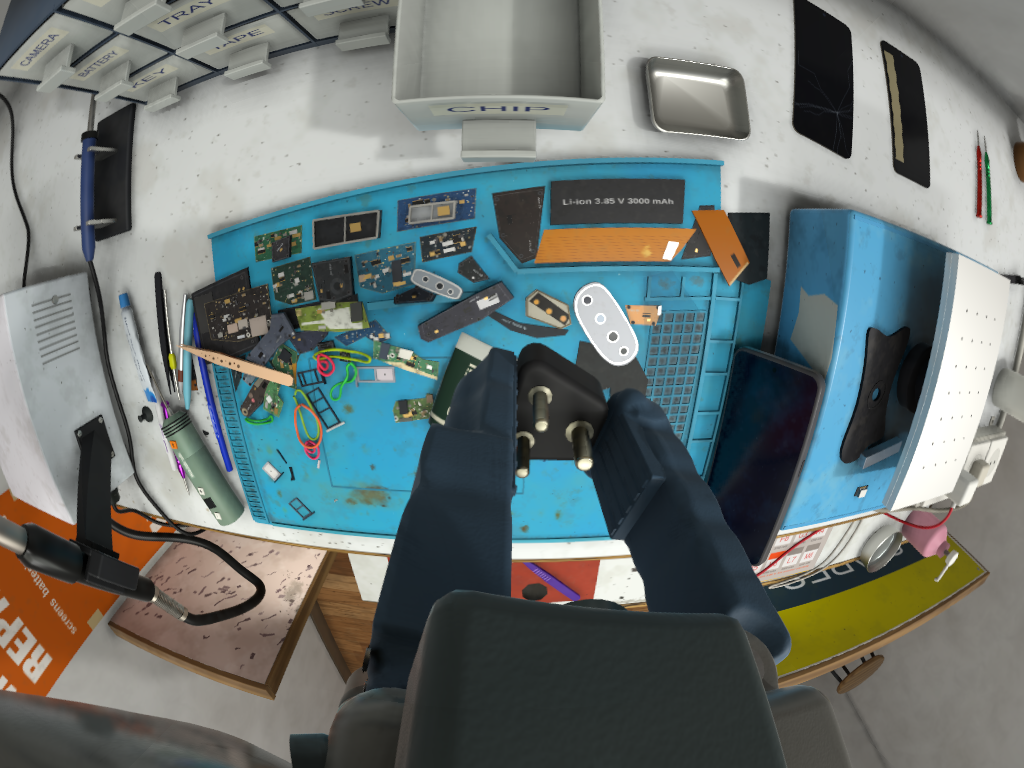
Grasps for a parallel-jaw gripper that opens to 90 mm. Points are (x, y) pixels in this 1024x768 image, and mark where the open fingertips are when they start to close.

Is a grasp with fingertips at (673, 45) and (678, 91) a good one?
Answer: Yes

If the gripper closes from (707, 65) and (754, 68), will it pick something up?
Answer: No

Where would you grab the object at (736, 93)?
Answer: [[687, 54], [699, 147]]

